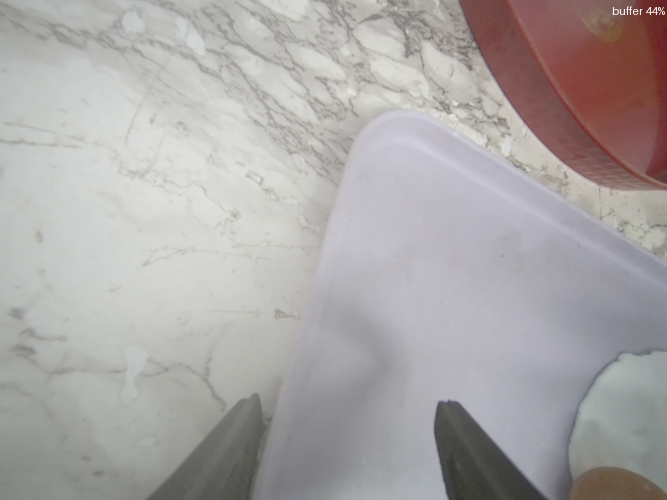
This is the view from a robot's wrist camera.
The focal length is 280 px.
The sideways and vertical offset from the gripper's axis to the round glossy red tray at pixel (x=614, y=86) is 19.9 cm to the right and 9.9 cm up.
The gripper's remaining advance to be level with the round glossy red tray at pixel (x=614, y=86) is 17.6 cm.
